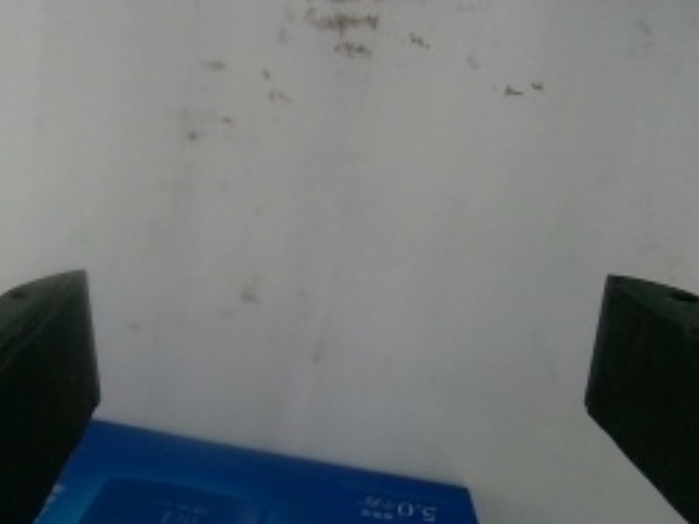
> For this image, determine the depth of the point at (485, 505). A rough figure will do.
Close to 30 cm.
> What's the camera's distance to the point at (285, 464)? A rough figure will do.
Somewhere near 28 cm.
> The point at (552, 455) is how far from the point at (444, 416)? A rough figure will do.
That's roughly 5 cm.
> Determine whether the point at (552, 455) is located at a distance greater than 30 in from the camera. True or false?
False
